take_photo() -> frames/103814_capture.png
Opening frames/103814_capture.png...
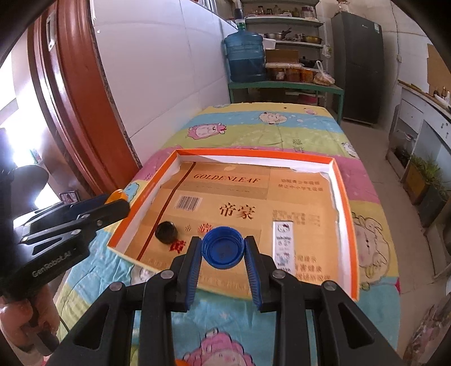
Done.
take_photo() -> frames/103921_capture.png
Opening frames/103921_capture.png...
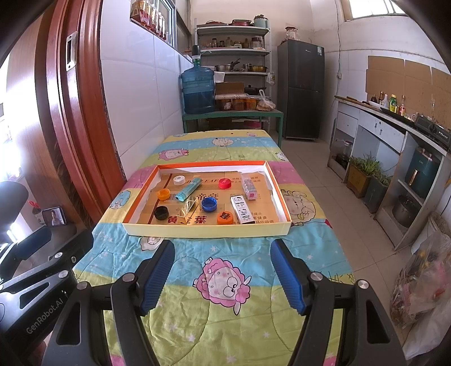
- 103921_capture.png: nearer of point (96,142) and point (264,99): point (96,142)
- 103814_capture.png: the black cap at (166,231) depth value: 22 cm
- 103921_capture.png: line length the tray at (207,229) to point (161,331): 17 cm
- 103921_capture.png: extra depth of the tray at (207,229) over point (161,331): 11 cm
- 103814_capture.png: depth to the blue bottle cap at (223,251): 12 cm
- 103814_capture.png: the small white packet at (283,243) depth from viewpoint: 18 cm
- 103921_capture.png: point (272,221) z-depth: 31 cm
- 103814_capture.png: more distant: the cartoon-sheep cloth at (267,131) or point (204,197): the cartoon-sheep cloth at (267,131)
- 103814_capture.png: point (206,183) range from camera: 29 cm
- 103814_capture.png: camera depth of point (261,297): 7 cm
